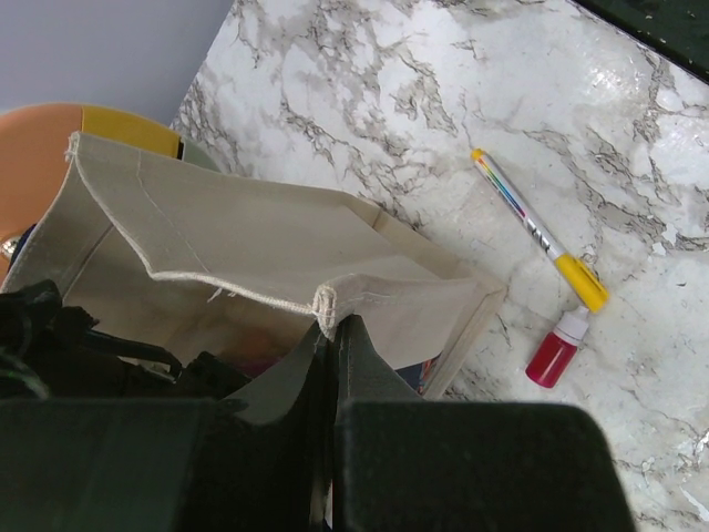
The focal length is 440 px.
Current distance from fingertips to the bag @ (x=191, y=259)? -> 6.3 cm
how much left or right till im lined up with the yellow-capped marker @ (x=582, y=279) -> right 15.4 cm
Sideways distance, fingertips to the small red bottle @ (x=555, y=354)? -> right 13.7 cm
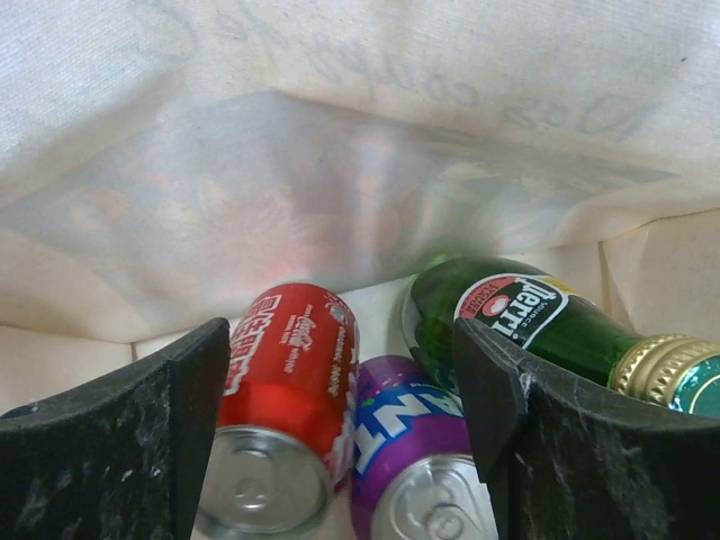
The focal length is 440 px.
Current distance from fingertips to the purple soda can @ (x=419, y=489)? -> 6.3 cm
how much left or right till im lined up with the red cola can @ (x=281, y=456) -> left 1.8 cm
